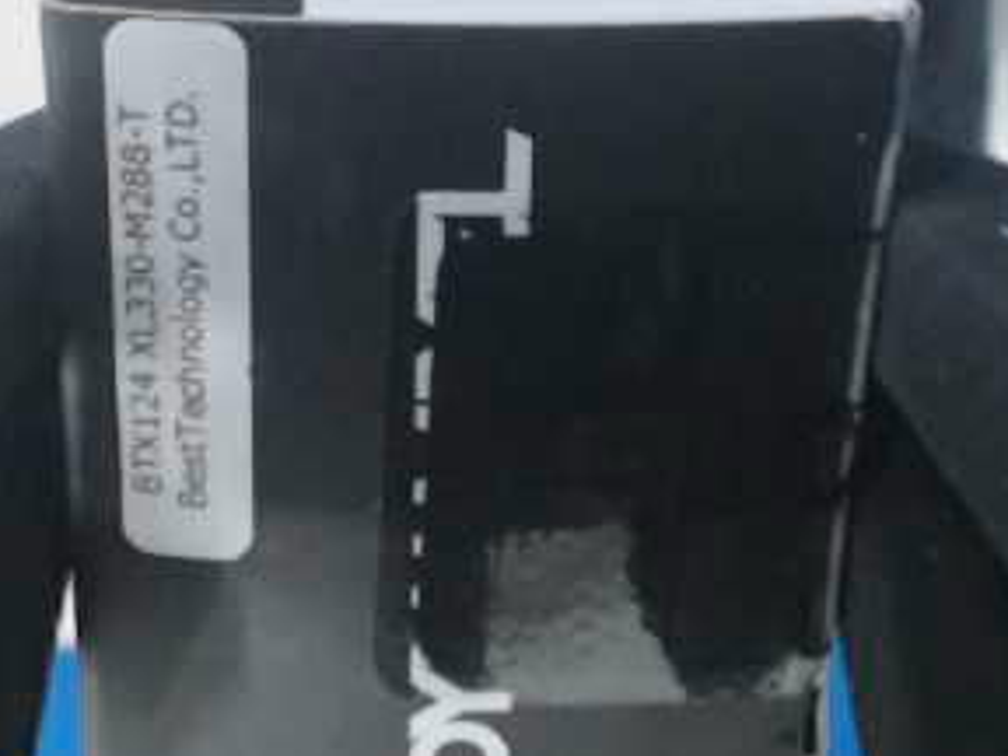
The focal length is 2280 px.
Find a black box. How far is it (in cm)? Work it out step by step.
Pixel: (484, 75)
Edges: (68, 280), (873, 280)
Span in pixels = 873 − 68 = 805 px
True span ≈ 4.4 cm
Depth = focal length × true span / span in pixels = 2280 × 4.4 / 805 = 12.5 cm
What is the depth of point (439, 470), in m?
0.13
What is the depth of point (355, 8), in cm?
12.3
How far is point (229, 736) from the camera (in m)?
0.14
